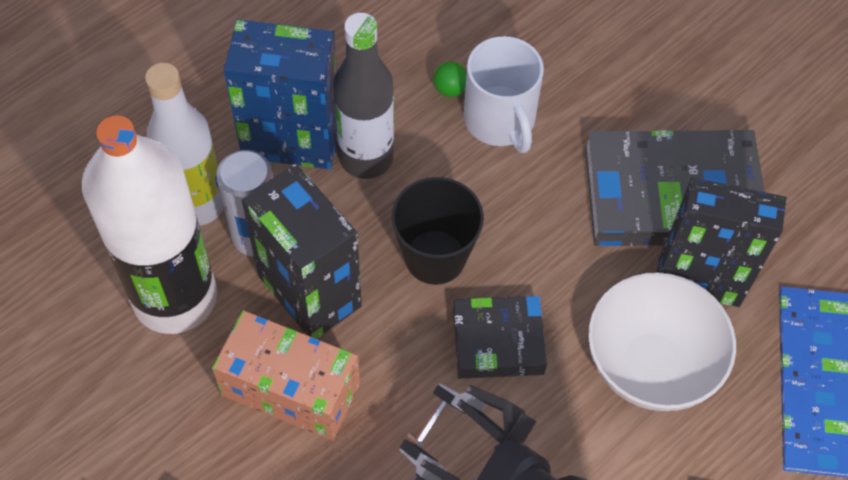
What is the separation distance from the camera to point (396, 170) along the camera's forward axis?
1390mm

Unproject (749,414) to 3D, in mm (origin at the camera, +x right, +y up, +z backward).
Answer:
(323, -173, -1266)

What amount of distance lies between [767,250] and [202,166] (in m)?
0.55

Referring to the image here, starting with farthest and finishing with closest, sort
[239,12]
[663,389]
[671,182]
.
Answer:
[239,12] → [671,182] → [663,389]

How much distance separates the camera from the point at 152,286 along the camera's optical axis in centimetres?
119.7

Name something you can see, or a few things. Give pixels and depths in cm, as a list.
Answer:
- bowl (661, 342): 129.6 cm
- bottle (149, 228): 110.3 cm

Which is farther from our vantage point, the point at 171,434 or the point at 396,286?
the point at 396,286

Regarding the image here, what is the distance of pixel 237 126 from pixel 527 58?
319mm

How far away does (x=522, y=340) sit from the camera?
1.27 metres

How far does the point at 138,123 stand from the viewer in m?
1.41

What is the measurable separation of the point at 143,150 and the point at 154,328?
28.0 cm

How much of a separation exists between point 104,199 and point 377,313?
338 millimetres

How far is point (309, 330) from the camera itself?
4.176 ft

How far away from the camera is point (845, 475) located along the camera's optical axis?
123.7cm

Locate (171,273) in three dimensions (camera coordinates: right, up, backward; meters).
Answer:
(-0.235, -0.031, -1.185)

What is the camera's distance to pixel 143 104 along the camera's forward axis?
142.4 cm

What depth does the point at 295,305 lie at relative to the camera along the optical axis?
125.9cm

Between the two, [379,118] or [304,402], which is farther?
[379,118]
